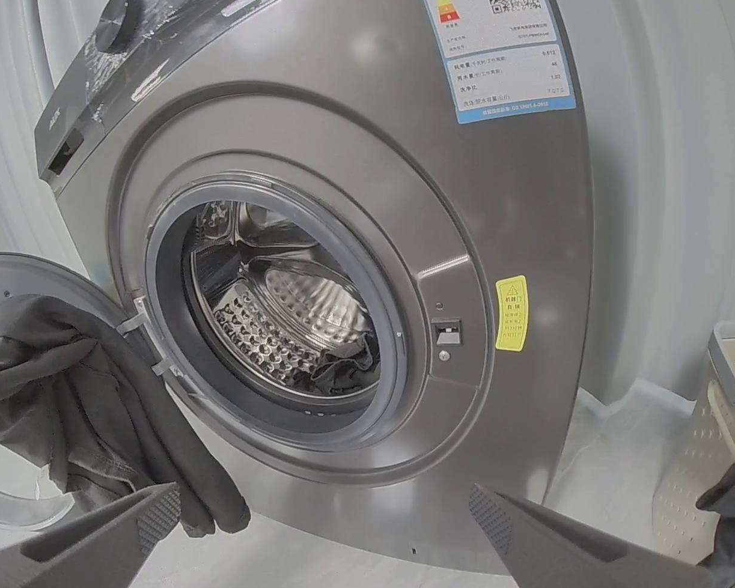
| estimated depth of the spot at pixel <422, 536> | 364 mm |
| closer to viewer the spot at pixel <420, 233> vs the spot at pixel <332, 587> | The spot at pixel <420, 233> |
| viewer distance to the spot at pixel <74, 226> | 326 mm |
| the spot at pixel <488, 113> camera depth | 162 mm |
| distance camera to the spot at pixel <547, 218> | 176 mm |
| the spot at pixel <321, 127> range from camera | 196 mm |
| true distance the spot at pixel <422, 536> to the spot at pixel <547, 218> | 427 mm |
